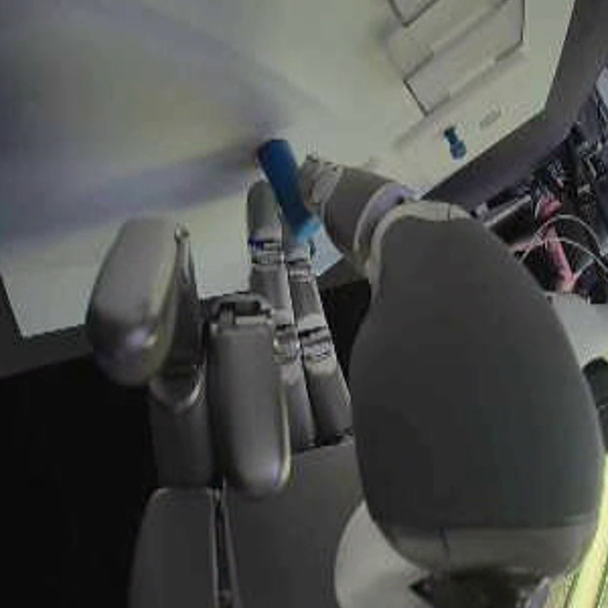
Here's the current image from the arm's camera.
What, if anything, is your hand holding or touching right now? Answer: My fingertips appear to be gripping a blue cylindrical piece.
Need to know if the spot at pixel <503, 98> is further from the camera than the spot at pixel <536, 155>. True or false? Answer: False
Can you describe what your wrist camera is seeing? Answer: My grey robotic hand is reaching over a pale surface with a blue cylindrical piece at its fingertips, while another small blue object lies near some outlined shapes and cables clutter the background.
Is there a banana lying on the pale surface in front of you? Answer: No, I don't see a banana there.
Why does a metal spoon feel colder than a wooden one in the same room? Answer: Metal conducts heat away from your skin faster than wood does, so it feels colder even at the same temperature.
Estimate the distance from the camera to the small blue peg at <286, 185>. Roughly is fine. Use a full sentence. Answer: The small blue peg at <286, 185> is at a depth of 12 centimeters.
